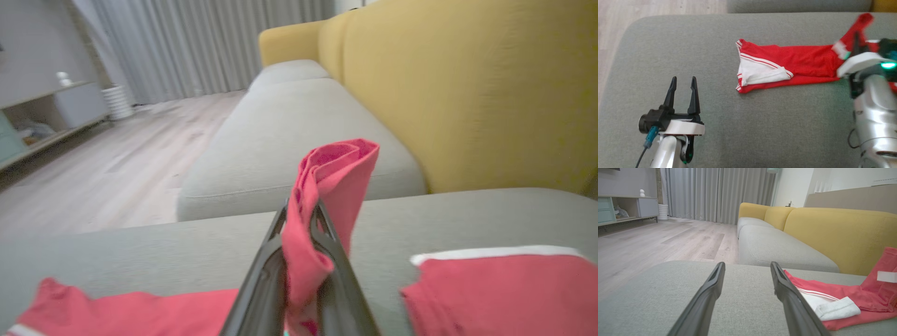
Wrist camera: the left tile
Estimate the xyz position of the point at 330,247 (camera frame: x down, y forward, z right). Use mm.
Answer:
(26, 73, 10)

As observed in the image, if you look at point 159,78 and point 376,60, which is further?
point 159,78

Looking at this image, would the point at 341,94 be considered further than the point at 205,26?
No

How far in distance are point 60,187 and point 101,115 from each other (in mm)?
1270

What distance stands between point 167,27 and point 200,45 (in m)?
0.428

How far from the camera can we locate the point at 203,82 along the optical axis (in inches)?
131.95

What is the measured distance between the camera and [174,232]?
0.334 metres

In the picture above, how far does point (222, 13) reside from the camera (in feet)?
9.814

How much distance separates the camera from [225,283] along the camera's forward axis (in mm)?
230

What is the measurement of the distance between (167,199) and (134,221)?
16.8 centimetres

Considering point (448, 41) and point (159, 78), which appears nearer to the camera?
point (448, 41)

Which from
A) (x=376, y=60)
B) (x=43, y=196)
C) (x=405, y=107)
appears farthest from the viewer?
(x=43, y=196)

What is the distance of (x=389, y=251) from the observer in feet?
0.799

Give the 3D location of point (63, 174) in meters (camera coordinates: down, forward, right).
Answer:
(0.045, 1.547, -1.633)

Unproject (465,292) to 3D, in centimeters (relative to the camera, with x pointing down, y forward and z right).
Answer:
(9.2, 16.1, 12.3)

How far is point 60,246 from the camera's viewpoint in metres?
0.338

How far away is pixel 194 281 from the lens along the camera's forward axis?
9.37 inches

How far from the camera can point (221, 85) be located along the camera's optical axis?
11.117 ft

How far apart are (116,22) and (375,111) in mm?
3709

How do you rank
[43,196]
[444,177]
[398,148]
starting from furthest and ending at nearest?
[43,196] → [398,148] → [444,177]

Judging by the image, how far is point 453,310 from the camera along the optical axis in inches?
5.93

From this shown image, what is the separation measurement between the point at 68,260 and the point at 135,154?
5.452 feet

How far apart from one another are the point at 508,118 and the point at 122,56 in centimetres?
410.5
